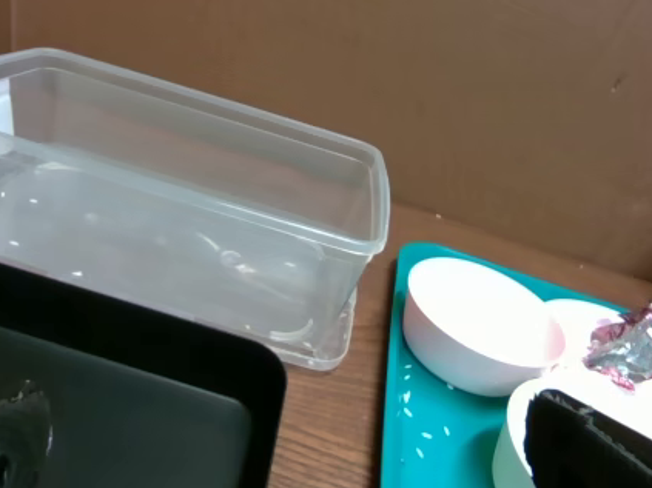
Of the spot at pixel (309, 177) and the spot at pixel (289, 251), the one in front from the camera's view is the spot at pixel (289, 251).
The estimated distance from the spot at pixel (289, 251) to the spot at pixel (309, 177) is 16.7 cm.
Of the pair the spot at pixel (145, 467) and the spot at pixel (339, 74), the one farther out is the spot at pixel (339, 74).
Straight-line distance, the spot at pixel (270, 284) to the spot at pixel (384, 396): 10.6 cm.
